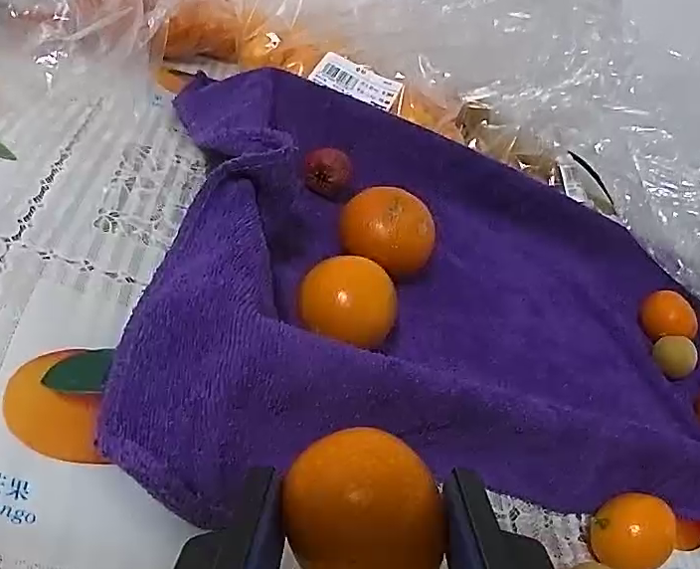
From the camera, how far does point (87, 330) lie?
175 mm

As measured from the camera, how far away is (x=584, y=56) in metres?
0.43

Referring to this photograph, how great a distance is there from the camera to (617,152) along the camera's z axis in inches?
16.32

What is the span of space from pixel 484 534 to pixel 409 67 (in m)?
0.38

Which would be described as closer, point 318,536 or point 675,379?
point 318,536

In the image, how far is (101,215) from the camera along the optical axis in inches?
8.63

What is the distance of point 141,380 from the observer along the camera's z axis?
15.3 centimetres

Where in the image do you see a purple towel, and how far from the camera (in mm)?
(522,315), 299 mm

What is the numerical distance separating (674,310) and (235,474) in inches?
12.15

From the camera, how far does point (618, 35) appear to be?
0.46 metres

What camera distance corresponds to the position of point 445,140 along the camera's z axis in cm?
35.0

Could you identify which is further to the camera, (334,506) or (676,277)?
(676,277)

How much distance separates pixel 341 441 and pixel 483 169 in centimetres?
27.9

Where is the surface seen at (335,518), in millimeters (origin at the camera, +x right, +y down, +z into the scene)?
(-3, 41, 102)

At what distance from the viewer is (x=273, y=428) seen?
0.15 metres

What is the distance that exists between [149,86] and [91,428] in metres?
0.23

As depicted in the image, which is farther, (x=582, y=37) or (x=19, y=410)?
(x=582, y=37)

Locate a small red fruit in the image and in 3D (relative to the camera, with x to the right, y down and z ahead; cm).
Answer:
(325, 171), at (-1.2, -5.4, 28.8)

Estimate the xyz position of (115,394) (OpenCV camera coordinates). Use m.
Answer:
(-0.062, 0.028, 0.150)
